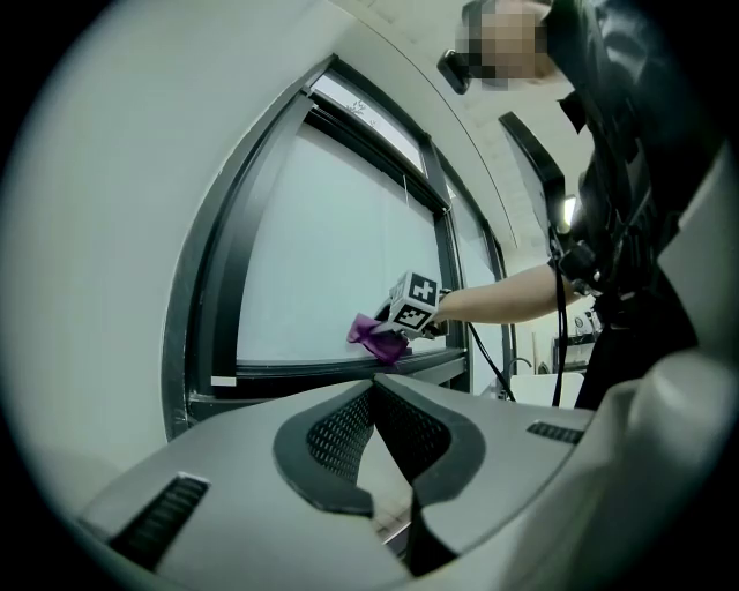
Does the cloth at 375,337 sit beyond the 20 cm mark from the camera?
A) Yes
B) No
A) Yes
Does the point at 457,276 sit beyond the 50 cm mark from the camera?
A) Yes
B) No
A) Yes
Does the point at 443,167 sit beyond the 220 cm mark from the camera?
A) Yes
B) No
B) No
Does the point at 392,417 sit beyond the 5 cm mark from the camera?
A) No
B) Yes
B) Yes
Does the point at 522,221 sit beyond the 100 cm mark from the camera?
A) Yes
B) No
A) Yes
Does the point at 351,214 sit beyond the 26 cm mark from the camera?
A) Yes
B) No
A) Yes
